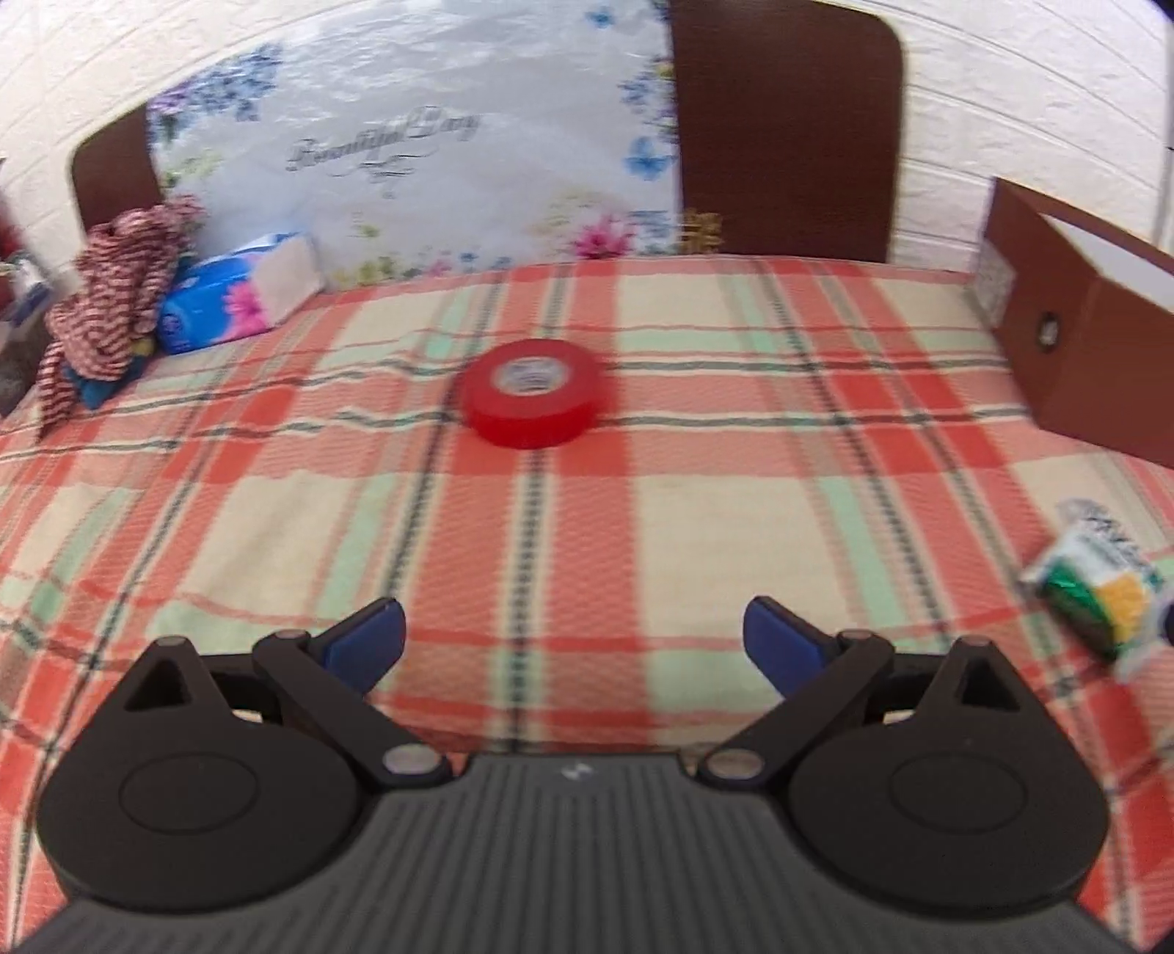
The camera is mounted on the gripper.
how wide would u say the red tape roll is
Measure in inches.
About 2.8 in, judging by the image.
Say which is more distant from the camera: the floral board or the red tape roll.
The floral board sits farther back.
Find the distance between the blue tissue pack and the camera. Measure in inches.
14.2 in from the camera.
what is distance of the red checked cloth to the camera
Measure in inches.
Its depth is about 12.3 in.
